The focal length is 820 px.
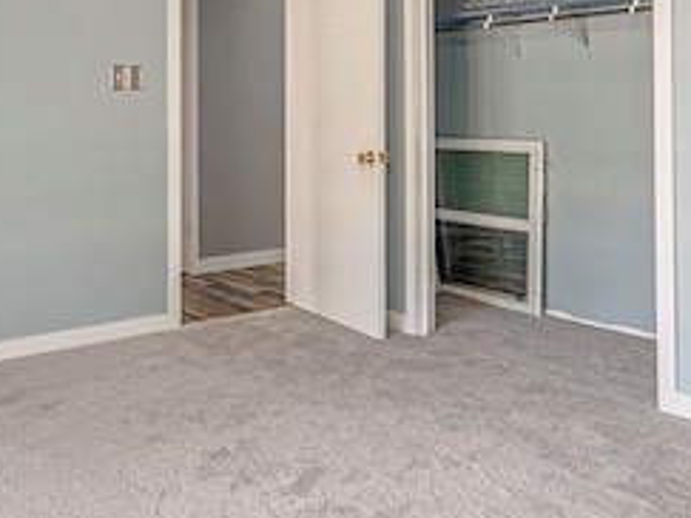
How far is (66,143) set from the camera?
3.86m

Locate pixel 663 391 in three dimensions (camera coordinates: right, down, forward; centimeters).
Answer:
(122, 49, 345)

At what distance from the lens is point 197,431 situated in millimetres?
3090

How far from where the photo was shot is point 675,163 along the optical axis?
329 centimetres

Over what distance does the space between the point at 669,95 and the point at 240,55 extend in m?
3.65

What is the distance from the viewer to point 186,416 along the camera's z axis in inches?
127

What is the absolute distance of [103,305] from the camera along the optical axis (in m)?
4.10

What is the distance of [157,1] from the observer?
4.08 meters

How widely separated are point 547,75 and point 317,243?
1654mm

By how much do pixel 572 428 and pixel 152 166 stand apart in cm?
234

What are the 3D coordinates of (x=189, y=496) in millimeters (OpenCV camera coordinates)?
(-494, 713, 2591)

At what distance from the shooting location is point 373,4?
4.13 m

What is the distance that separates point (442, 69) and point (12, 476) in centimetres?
370

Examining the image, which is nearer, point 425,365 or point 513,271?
point 425,365

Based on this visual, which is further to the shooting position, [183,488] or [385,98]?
[385,98]

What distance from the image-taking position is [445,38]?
17.2ft

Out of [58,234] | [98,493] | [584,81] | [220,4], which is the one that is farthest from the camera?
[220,4]

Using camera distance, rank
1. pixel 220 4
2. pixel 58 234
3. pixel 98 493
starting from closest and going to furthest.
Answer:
pixel 98 493, pixel 58 234, pixel 220 4

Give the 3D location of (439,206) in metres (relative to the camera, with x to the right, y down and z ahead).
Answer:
(0.59, -0.37, 5.48)

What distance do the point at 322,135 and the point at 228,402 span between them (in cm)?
178

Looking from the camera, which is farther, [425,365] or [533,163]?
[533,163]

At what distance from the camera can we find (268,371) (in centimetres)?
380

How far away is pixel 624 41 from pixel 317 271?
2.09 meters
